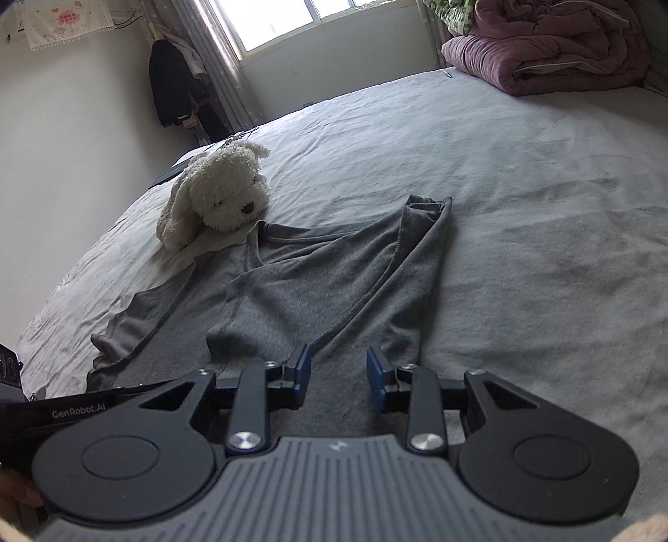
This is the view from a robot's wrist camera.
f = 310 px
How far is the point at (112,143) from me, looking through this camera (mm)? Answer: 1563 millimeters
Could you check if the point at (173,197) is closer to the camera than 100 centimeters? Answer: yes
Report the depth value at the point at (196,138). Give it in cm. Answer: 224.6 centimeters
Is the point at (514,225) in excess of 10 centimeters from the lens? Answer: yes
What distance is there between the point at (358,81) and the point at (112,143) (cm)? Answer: 180.3 centimeters
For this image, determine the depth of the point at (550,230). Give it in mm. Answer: 214 millimeters
